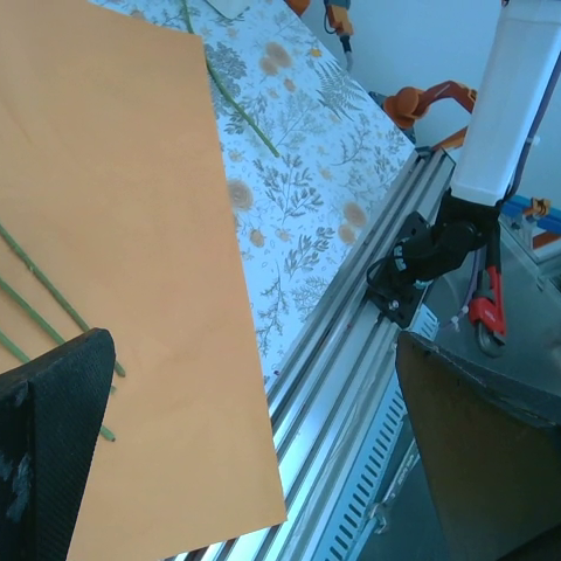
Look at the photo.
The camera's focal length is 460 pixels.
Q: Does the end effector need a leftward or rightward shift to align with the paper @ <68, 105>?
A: Left, no doubt.
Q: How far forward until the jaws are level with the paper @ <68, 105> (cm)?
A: About 33.0 centimetres along the axis.
